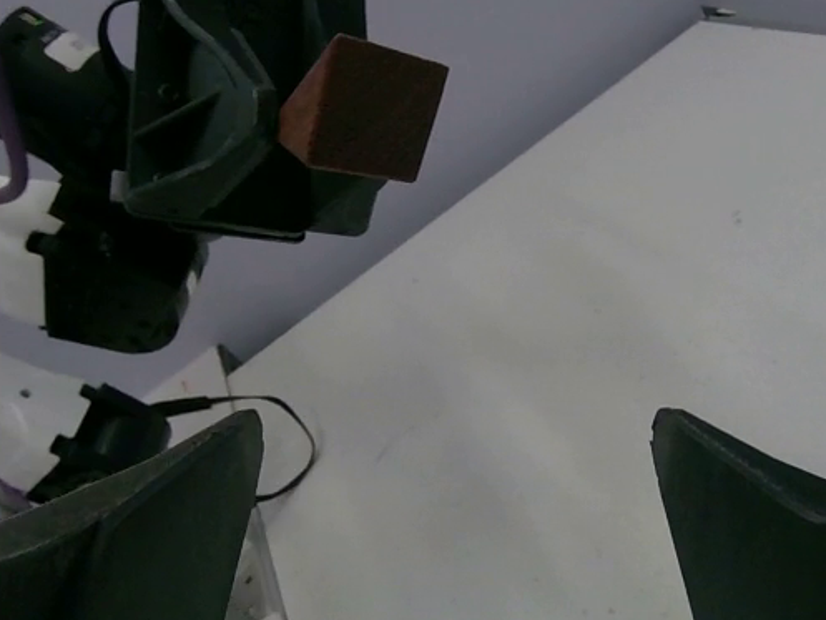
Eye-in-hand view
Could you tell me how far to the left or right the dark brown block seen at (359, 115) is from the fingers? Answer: 2.2 cm left.
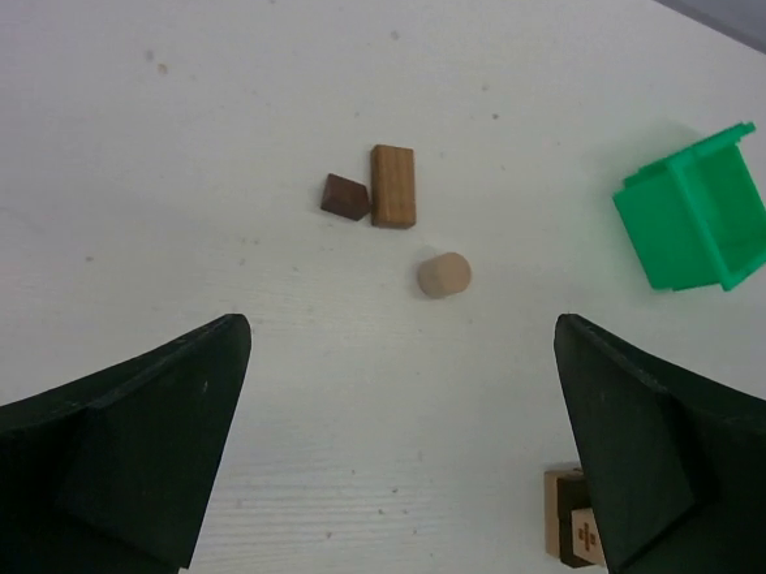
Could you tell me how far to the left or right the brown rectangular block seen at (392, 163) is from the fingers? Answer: 1.4 cm left.
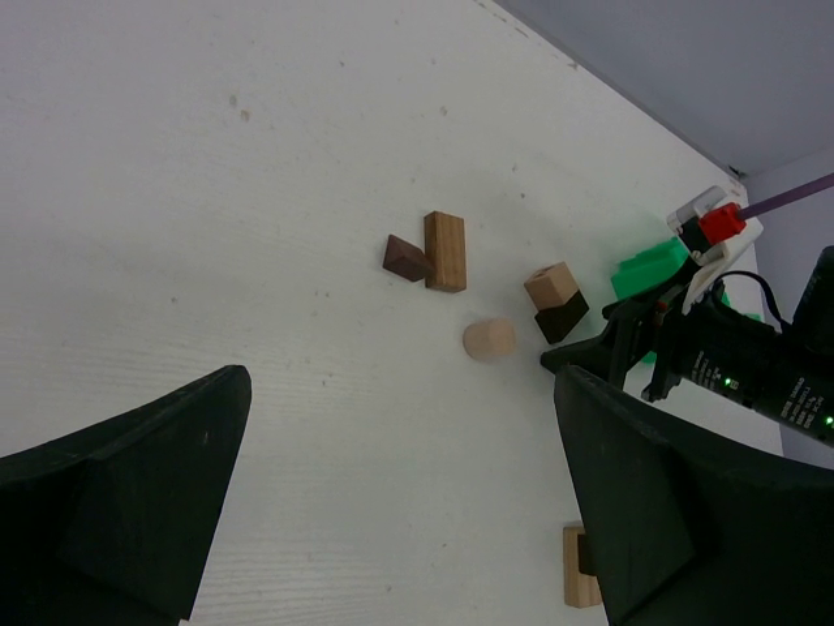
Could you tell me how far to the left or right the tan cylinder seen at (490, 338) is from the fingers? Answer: 5.8 cm right.
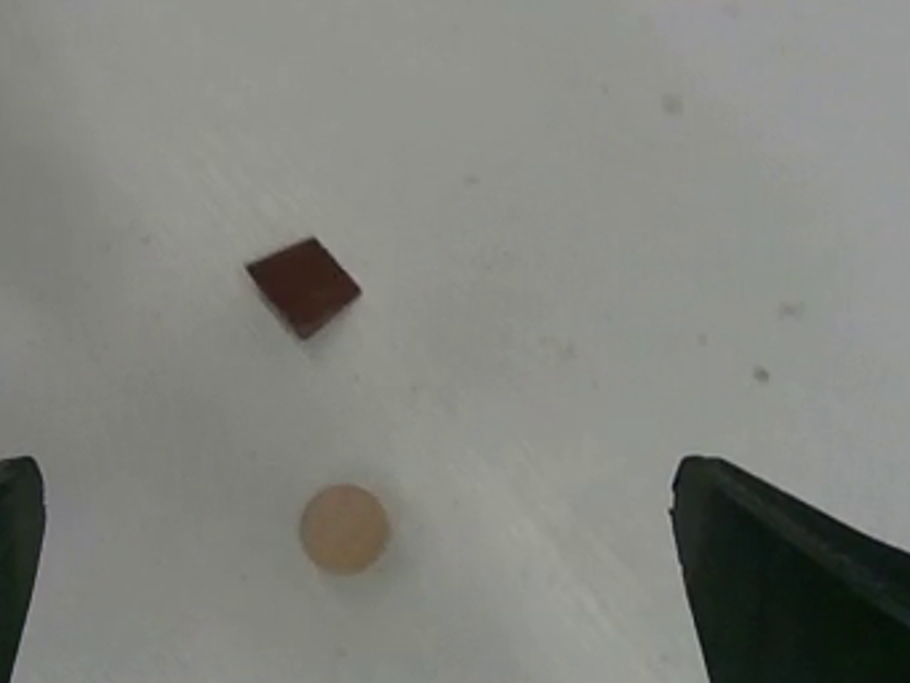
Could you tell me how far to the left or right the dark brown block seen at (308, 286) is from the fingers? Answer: 2.2 cm left.
